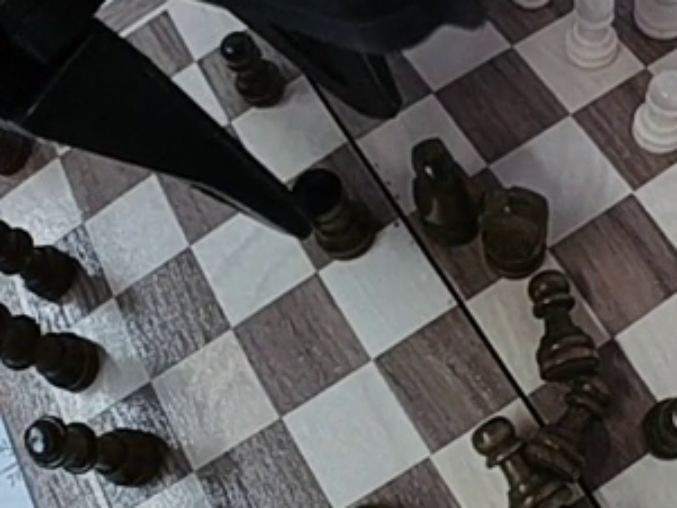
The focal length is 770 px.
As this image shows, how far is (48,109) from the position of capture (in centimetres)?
12.2

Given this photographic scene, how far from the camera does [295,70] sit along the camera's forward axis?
9.62 inches

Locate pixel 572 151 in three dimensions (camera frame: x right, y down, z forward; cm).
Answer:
(6.7, -2.9, 21.2)

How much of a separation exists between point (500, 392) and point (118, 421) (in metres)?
0.11

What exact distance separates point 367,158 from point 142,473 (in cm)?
11.3

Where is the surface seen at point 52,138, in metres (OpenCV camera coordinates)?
(-0.049, -0.019, 0.124)

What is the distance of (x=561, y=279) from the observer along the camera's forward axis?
190 millimetres

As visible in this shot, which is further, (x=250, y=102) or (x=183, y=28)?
(x=183, y=28)

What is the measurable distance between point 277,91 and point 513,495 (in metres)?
0.14

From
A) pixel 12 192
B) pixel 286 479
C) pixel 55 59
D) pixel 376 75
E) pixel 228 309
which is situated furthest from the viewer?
pixel 12 192

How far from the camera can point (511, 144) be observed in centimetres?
21.7

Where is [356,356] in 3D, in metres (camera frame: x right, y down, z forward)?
(0.005, 0.028, 0.207)

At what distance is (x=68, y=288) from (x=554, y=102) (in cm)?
16.3

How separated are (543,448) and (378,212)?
0.08 metres

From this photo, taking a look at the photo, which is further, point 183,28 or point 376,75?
point 183,28

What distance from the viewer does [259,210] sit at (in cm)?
16.5

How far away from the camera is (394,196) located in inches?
8.69

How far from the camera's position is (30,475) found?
221 millimetres

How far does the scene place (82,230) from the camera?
0.805 ft

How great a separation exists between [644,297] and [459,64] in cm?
9.1

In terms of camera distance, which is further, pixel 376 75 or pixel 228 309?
pixel 228 309

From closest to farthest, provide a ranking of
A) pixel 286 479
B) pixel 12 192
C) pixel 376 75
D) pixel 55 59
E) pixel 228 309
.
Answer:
pixel 55 59
pixel 376 75
pixel 286 479
pixel 228 309
pixel 12 192

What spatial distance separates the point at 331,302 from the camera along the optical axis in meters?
0.21
